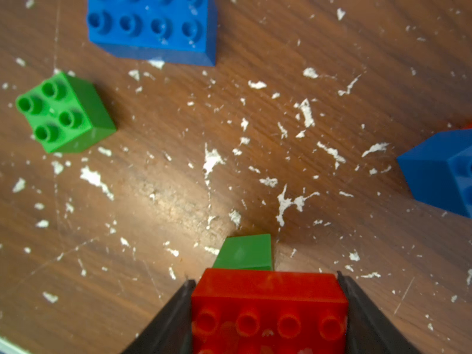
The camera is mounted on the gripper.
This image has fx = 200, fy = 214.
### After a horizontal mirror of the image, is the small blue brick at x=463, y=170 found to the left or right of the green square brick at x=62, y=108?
left

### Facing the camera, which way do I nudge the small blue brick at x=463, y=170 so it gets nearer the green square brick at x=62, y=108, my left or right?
right

